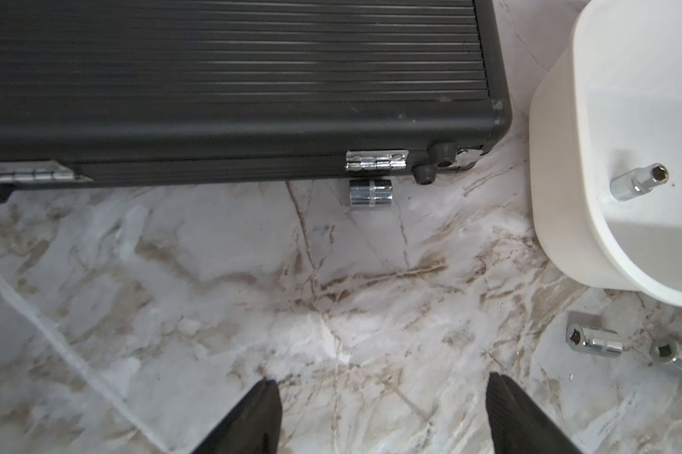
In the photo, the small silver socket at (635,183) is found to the right of the gripper.
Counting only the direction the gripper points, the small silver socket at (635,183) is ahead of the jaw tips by 4.9 in.
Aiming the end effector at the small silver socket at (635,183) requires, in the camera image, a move up.
